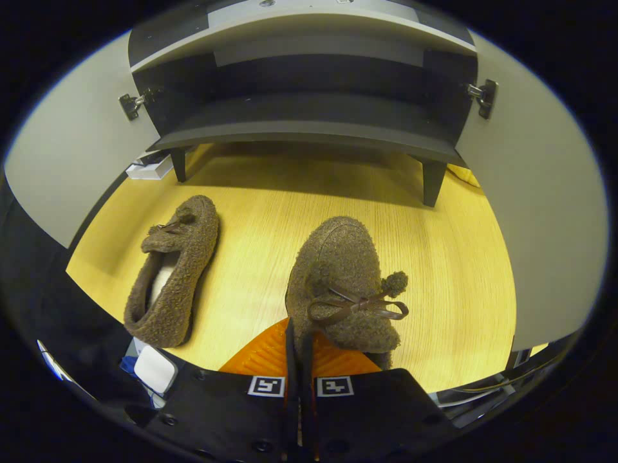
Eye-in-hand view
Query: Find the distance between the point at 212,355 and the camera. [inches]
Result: It's 7.0 inches away.
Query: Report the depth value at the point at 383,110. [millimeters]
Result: The point at 383,110 sits about 269 millimeters away.
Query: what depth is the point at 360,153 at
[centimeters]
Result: Roughly 40.1 centimeters from the viewpoint.
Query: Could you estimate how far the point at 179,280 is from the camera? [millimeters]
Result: 182 millimeters or so.
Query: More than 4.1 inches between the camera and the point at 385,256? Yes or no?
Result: Yes.
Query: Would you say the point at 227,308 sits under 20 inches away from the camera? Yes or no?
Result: Yes.
